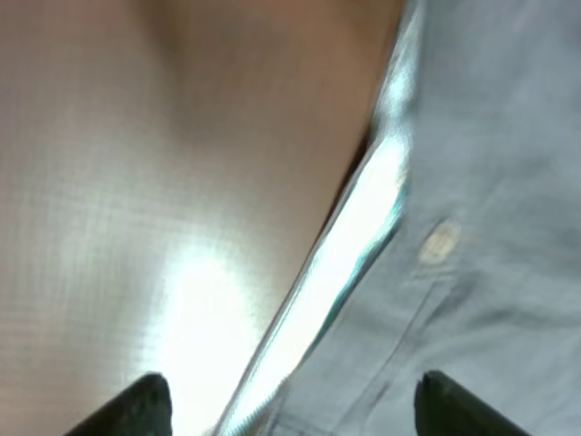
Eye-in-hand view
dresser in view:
No.
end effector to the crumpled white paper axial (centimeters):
Not in view.
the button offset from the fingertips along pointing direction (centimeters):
11.6
